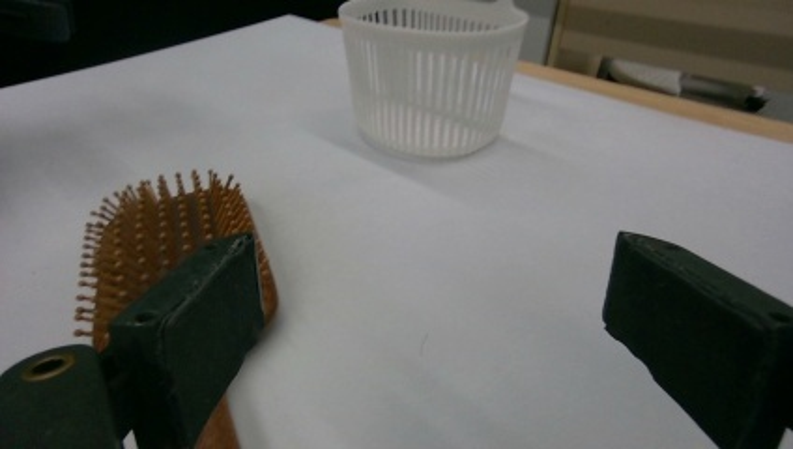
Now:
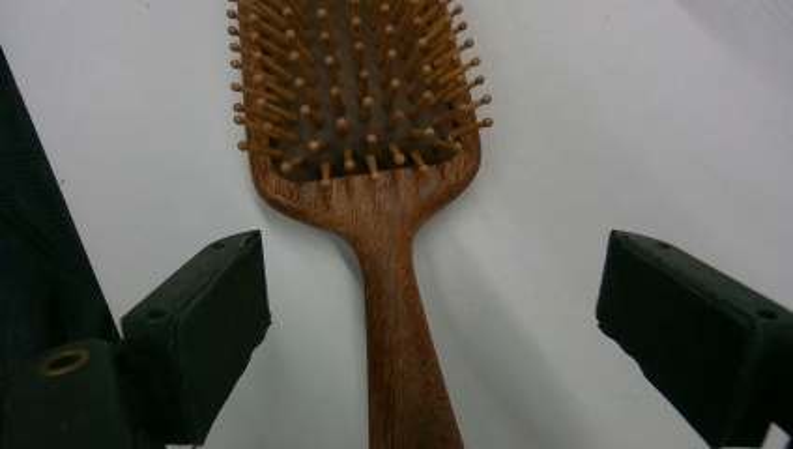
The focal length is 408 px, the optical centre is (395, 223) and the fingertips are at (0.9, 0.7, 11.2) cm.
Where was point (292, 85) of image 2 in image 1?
[137, 282]
